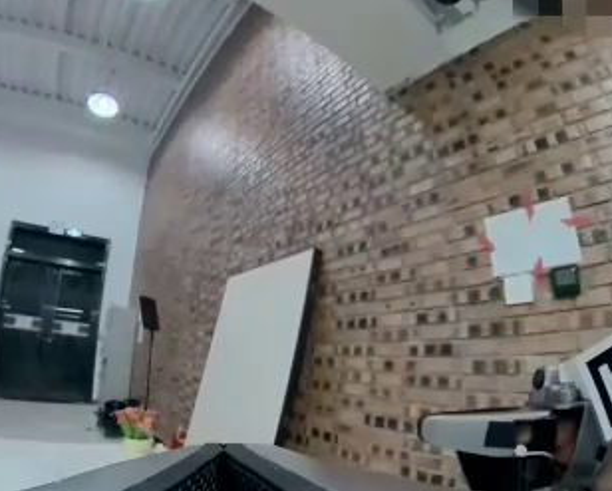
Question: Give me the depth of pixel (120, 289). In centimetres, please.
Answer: Around 505.9 cm.

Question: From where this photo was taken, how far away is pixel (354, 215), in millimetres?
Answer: I'd say 1596 mm.

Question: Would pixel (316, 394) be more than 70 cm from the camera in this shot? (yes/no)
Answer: Yes

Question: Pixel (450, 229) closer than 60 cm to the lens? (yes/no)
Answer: No

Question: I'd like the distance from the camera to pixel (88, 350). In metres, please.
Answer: Its depth is about 4.297 m.

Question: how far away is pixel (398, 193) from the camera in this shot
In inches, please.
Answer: About 56.5 in.

